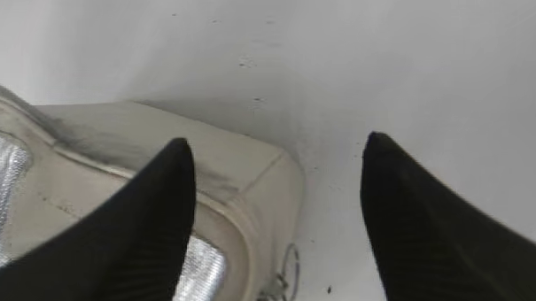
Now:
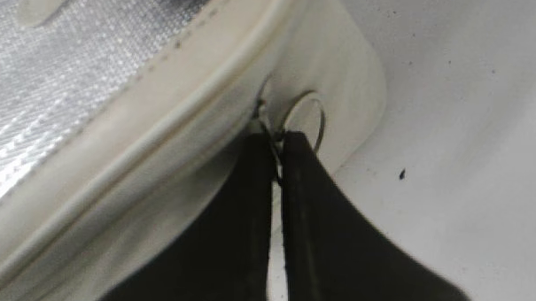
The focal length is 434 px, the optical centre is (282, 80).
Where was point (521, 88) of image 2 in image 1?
hidden
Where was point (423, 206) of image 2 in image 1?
out of view
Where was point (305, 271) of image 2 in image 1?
on the gripper
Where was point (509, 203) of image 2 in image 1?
out of view
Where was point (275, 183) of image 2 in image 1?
on the gripper
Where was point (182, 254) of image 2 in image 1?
on the gripper
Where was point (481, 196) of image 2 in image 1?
out of view
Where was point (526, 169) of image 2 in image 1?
out of view
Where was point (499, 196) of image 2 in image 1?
out of view
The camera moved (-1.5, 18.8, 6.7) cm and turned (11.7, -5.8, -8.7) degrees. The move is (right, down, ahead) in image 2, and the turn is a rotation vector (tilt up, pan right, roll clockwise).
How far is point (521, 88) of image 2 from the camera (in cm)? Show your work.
Same point in image 1: hidden, so can't triangulate
Depth by eye ≈ 18.0 cm
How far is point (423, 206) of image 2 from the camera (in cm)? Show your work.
Same point in image 1: out of view, so can't triangulate
Depth by eye ≈ 18.0 cm
